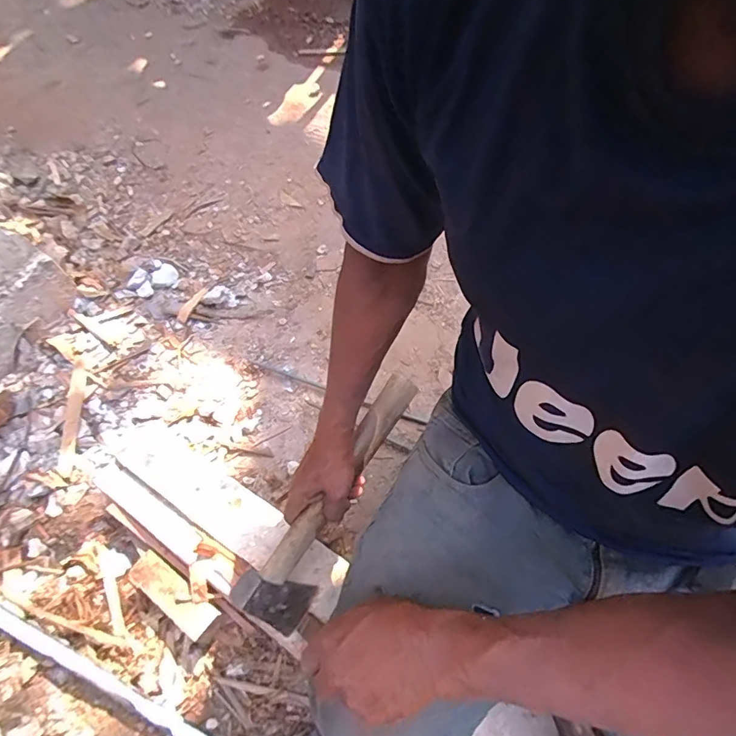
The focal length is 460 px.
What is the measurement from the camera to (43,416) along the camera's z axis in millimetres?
801

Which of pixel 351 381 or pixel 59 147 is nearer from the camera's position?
pixel 351 381

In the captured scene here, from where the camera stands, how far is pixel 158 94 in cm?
123.0

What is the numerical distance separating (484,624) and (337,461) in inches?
9.31

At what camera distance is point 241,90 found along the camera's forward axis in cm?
120.4

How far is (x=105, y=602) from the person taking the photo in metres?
0.643

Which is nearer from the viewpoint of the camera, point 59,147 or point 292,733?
point 292,733

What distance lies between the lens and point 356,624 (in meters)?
0.368

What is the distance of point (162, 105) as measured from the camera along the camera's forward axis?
3.978 feet

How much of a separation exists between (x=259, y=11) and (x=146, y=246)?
915 mm

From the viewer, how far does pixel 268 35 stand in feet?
4.402

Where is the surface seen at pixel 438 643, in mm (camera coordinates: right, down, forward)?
(51, 199, 338)

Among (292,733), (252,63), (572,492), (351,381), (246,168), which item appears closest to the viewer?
(572,492)

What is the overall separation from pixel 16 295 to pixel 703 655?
38.93 inches

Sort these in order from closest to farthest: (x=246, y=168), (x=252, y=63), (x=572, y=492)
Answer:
(x=572, y=492) → (x=246, y=168) → (x=252, y=63)

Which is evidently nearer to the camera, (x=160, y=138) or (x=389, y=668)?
(x=389, y=668)

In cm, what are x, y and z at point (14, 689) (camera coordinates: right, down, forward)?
(-46.3, 42.1, 61.6)

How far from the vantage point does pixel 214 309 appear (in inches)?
35.75

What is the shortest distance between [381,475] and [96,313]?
0.634m

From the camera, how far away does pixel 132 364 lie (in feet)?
2.783

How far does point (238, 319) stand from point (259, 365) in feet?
0.390

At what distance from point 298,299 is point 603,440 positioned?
0.724 meters

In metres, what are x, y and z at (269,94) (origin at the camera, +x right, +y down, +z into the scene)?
(-0.256, -0.710, 1.204)
